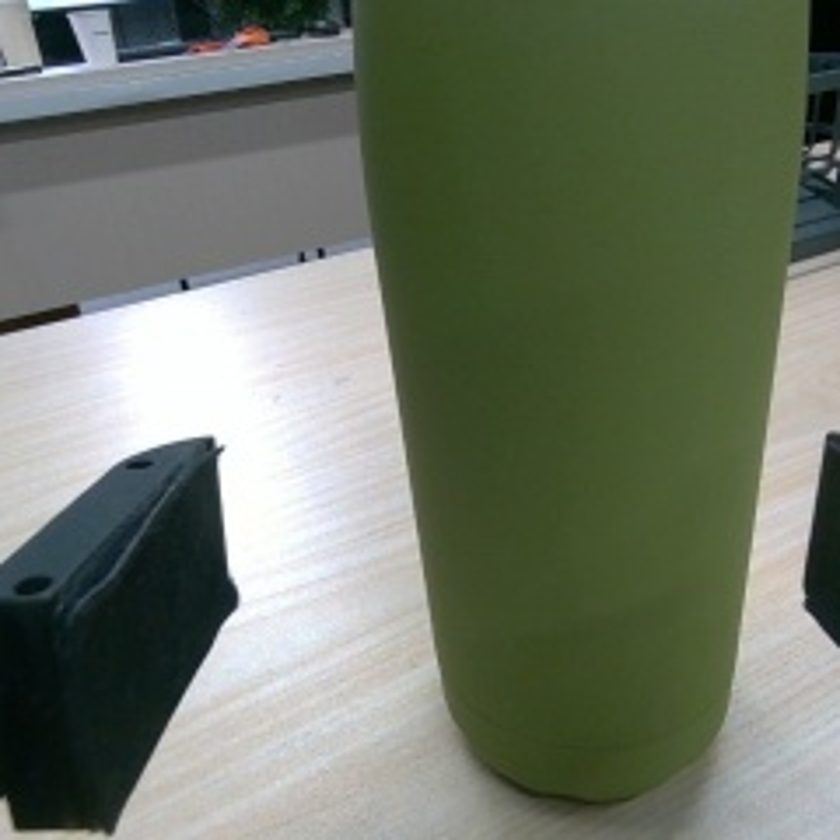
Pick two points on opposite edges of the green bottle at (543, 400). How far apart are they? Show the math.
Actual size ≈ 6.5 cm
Opposite edges: (400, 400), (768, 400)
Size in the image = 768 - 400 = 368 px
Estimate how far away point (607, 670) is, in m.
0.148
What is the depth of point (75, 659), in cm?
6.7
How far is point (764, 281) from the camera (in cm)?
11.9
